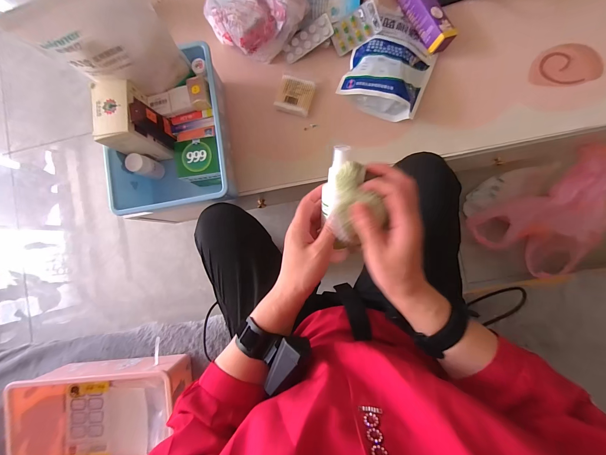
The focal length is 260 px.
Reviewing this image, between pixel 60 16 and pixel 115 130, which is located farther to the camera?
pixel 115 130

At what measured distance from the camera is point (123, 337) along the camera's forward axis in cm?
61.5

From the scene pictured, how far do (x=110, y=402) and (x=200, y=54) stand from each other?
0.740 metres

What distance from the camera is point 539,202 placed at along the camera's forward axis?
73.4 cm

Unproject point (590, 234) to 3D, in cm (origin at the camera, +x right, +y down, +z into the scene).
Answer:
(77.4, 1.9, 71.2)

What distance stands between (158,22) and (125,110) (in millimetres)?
160

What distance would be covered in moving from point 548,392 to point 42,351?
36.42 inches

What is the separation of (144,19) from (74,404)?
2.486 feet

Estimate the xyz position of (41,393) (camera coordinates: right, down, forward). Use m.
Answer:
(-0.518, 0.329, 0.524)

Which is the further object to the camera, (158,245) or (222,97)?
(158,245)

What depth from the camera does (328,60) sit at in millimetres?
597

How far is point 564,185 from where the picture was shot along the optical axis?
0.728m

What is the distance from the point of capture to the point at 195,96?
51.0 centimetres

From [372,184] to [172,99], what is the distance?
46.7 cm

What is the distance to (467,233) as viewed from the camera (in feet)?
2.884

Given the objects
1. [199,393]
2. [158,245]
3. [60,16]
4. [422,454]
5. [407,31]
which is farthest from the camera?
[158,245]

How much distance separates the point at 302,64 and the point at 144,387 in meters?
0.779

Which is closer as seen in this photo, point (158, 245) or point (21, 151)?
point (158, 245)

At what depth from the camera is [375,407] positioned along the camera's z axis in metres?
0.222

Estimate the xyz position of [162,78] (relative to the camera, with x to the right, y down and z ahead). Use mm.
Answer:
(-275, -292, 518)

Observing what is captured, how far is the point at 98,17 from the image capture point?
0.383m

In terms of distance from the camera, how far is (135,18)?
15.69 inches

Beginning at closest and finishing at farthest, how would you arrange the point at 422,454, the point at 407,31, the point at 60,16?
the point at 422,454 < the point at 60,16 < the point at 407,31
